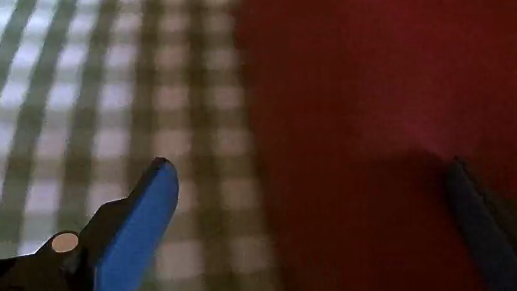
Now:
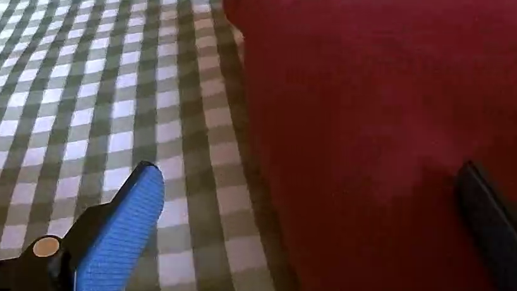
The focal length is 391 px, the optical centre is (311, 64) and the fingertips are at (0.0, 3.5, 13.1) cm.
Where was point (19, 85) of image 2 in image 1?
[3, 0]
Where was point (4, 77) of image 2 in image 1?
out of view
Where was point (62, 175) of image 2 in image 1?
[46, 124]
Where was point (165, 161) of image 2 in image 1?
[164, 133]
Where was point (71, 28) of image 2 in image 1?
out of view
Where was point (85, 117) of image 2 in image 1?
[76, 58]
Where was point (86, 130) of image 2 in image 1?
[76, 73]
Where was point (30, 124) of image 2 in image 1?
[11, 52]
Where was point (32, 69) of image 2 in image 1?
out of view
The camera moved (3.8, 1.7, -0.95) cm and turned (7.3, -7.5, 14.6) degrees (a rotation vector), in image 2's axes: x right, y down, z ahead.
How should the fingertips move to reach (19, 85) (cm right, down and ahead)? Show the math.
Same point in image 1: (3, 0)
Lens distortion: large, but it mostly cancels out here
Corrected for the turn = (3, 0) rotated by (-7.3, 7.5, -14.6) degrees = (79, 120)
Parallax in x = 79 - 19 = 60 px
Pixels from centre = 79 - 311 = -232 px
Depth = (focal length * move right - pixels from centre * move ahead) / parallax = (391 * 3.8 - (-232) * (-0.95)) / 60 = (1485.8 - 220.4) / 60 = 1265.4 / 60 = 21.1 cm
Right of the camera: about -19.8 cm
Down from the camera: about 1.4 cm
Offset = (right, down, depth) - fingertips = (-19.8, 1.4, 21.1) - (0.0, 3.5, 13.1) = (-19.8, -2.1, 8.0) cm
If I closed now, would that point be between the fingertips? no
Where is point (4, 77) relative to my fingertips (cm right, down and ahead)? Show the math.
Same point in image 1: out of view, so can't triangulate
Depth: about 22.5 cm
Right of the camera: about -23.0 cm
Down from the camera: about 1.0 cm
Offset = (right, down, depth) - fingertips = (-23.0, 1.0, 22.5) - (0.0, 3.5, 13.1) = (-23.0, -2.5, 9.4) cm
If I closed now, would that point be between the fingertips? no
